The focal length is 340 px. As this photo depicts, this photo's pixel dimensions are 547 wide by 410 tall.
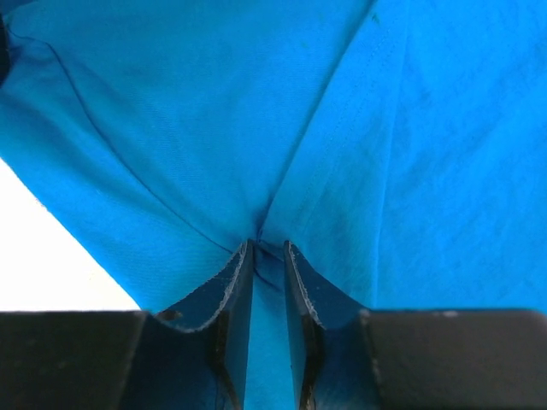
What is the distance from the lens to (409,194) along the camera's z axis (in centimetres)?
16.5

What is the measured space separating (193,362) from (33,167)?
12.2 centimetres

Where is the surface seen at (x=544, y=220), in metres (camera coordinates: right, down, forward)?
(0.152, 0.008, 0.185)

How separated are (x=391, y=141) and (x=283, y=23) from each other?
74 mm

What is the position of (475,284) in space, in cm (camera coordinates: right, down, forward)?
(10.9, 4.2, 17.7)

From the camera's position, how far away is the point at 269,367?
0.159 m

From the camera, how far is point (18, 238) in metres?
0.140

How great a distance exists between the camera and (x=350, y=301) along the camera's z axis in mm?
86

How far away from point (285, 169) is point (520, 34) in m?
0.151

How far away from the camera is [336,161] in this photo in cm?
15.8

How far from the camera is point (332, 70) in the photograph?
157 mm

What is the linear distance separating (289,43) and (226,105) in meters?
0.041

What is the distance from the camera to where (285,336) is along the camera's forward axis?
0.159 m

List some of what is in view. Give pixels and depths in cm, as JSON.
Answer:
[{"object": "blue t-shirt", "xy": [214, 102], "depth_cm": 14.7}]

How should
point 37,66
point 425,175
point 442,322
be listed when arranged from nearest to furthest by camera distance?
1. point 442,322
2. point 37,66
3. point 425,175

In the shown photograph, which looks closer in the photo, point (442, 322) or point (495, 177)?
point (442, 322)

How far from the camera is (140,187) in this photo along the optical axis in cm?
14.1
